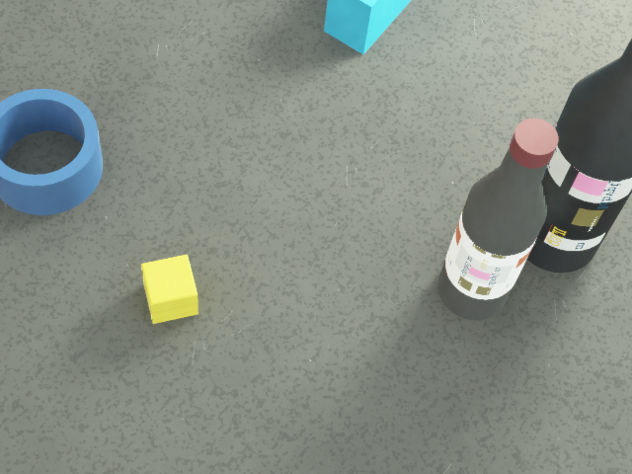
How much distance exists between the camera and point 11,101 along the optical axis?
100.0 cm

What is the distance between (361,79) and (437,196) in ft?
0.460

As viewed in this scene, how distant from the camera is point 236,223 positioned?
1013 millimetres

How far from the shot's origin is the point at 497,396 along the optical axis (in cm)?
95.3

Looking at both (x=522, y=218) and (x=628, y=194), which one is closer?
(x=522, y=218)

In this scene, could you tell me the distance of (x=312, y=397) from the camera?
94.1 cm

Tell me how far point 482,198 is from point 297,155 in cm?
24.1

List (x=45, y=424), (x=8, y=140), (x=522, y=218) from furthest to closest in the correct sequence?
(x=8, y=140) → (x=45, y=424) → (x=522, y=218)

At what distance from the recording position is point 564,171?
0.898m

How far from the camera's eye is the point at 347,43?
111.5 centimetres

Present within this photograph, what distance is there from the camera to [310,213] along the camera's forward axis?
102.3 centimetres

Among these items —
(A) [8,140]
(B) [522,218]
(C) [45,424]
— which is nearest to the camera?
(B) [522,218]

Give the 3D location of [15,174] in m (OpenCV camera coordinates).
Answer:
(-0.247, -0.052, 0.966)

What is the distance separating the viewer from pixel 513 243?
86.8 centimetres

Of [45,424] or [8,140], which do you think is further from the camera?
[8,140]

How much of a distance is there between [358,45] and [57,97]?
287 mm

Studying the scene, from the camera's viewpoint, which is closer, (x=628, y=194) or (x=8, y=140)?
(x=628, y=194)

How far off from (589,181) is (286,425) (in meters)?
0.301

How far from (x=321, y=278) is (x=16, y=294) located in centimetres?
25.3

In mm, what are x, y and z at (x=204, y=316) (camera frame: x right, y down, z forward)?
(-92, 66, 969)

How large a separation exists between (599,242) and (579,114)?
16.6cm

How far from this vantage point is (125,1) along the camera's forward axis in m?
1.123

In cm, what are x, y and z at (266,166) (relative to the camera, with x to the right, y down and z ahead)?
(-4.4, -6.3, 104.4)
